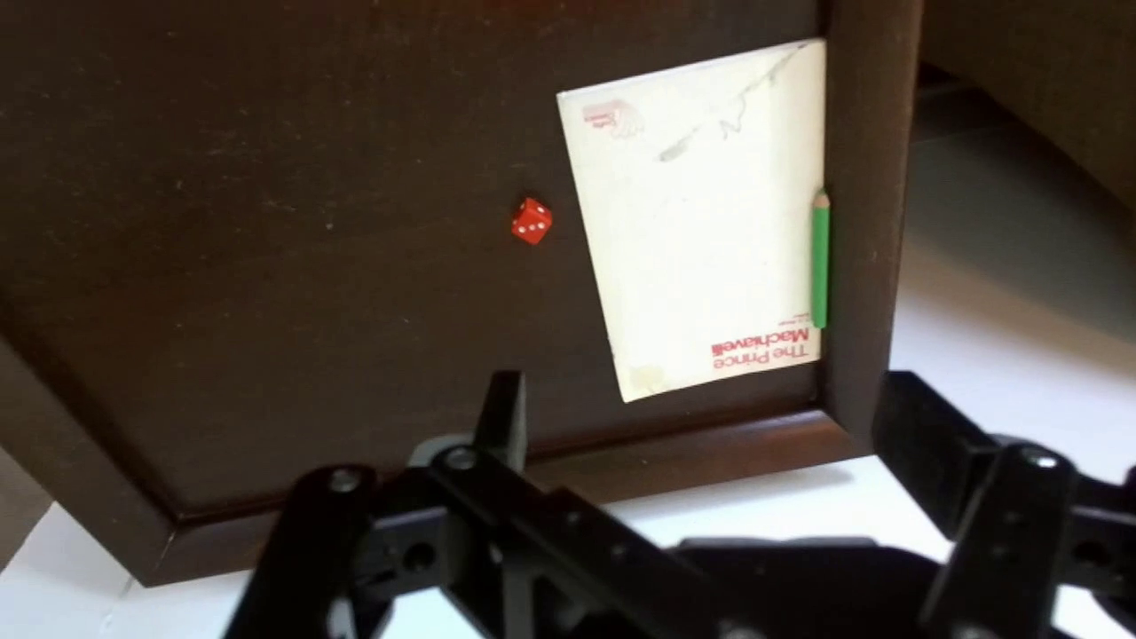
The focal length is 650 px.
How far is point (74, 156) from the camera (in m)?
0.306
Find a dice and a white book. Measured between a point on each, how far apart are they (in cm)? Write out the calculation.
Dice: pixel (534, 216), depth ≈ 33.6 cm
White book: pixel (696, 138), depth ≈ 31.5 cm
Offset in the image plane ≈ 8.6 cm
Depth offset = 33.6 − 31.5 = 2.1 cm
Distance = √(offset in the image plane² + depth offset²) = √(8.6² + 2.1²) = 8.9 cm
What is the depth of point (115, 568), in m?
0.498
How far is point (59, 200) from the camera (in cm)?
31.8
